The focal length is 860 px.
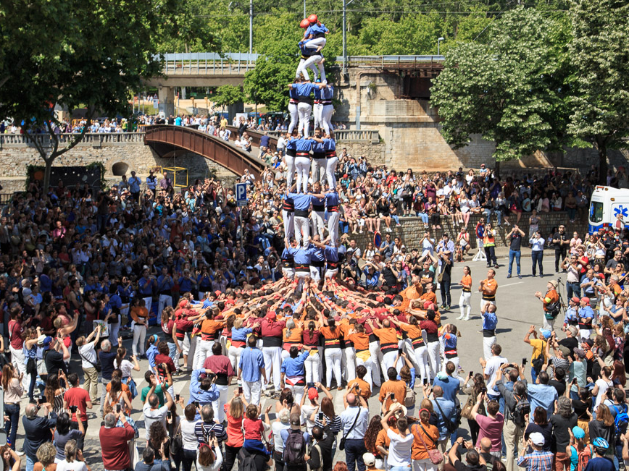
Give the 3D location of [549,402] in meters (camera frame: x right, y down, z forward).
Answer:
(3.51, 2.50, 12.85)

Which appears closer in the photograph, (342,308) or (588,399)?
(588,399)

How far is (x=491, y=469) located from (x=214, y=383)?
15.7 ft

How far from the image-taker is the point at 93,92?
28.8 metres

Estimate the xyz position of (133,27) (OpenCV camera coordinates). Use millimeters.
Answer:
(-5206, -6009, 24749)

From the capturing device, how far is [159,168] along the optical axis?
158 feet

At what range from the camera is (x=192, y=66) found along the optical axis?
61817 mm

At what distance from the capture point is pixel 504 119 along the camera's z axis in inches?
1464

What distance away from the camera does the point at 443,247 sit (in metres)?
26.5

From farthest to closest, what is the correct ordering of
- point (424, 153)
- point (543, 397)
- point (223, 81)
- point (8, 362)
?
point (223, 81)
point (424, 153)
point (8, 362)
point (543, 397)

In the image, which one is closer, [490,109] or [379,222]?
[379,222]

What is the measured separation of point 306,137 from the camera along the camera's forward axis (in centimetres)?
1919

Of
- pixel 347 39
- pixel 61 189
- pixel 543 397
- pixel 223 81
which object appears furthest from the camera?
pixel 347 39

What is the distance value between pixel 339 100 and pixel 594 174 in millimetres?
18582

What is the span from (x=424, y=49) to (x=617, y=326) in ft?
192

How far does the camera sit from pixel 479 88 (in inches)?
1527

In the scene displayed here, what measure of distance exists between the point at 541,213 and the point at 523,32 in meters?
9.37

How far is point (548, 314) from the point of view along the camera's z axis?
1965 centimetres

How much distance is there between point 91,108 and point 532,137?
60.4 feet

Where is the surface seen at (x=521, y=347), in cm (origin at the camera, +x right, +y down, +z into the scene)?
(476, 258, 1980)

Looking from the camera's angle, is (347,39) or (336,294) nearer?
(336,294)

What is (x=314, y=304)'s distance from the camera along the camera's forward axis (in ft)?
60.0

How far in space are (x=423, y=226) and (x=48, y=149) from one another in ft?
70.3
